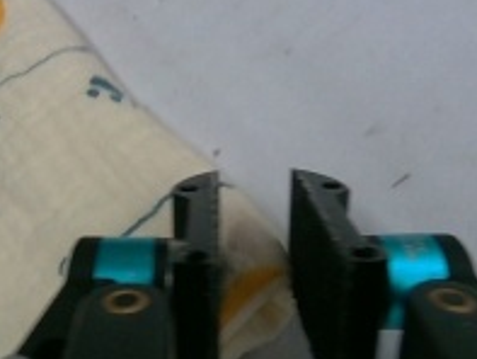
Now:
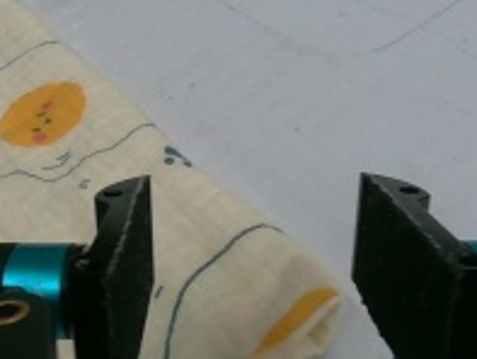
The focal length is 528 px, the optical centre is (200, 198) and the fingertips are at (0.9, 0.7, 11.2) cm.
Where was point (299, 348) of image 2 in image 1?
[244, 333]
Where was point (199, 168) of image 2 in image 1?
[142, 105]
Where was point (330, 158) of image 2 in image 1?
[327, 89]
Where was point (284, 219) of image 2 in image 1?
[237, 167]
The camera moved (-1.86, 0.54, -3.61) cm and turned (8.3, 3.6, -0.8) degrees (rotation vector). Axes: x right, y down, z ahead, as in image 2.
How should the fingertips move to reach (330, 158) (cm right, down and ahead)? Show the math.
Match in image 1: (327, 89)
Lens distortion: small
Corrected for the turn = (327, 89) rotated by (-8.3, -3.6, 0.8) degrees = (291, 169)
Shift in x = 291 − 330 = -39 px
Pixels from centre = 291 − 200 = 91 px
Depth = (focal length × move right − pixels from centre × move ahead) ÷ shift = (528 × (-1.86) − 91 × (-3.61)) ÷ (-39) = (-982.08 − (-328.51)) ÷ (-39) = -653.57 ÷ (-39) = 16.8 cm
Right of the camera = (x − centre x) × depth ÷ focal length = (330 − 200) × 16.8 ÷ 528 = 4.1 cm
Down from the camera = (y − centre y) × depth ÷ focal length = (158 − 198) × 16.8 ÷ 528 = -1.3 cm
Offset = (right, down, depth) − fingertips = (4.1, -1.3, 16.8) − (0.9, 0.7, 11.2) = (3.2, -2.0, 5.6) cm
Is that point where the fingertips would close? no
